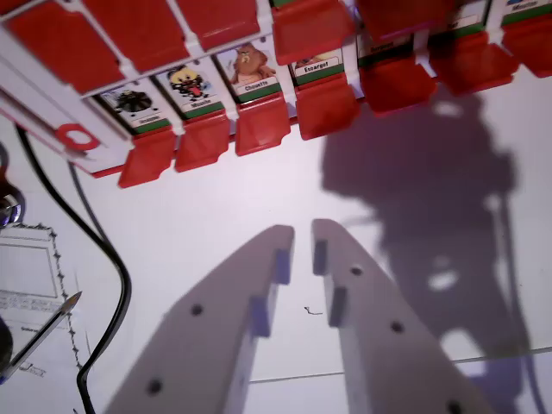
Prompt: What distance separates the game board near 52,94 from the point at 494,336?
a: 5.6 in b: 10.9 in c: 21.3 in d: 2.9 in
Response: b

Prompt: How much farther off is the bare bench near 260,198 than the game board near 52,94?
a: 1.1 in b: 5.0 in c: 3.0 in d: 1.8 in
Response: d

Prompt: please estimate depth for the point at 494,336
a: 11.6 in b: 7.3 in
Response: b

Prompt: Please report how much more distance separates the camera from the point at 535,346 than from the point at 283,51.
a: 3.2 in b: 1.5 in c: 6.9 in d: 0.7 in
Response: a

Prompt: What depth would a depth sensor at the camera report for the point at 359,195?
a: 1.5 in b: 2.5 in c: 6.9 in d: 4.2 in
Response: c

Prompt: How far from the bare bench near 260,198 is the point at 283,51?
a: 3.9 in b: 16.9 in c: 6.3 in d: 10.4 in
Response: a

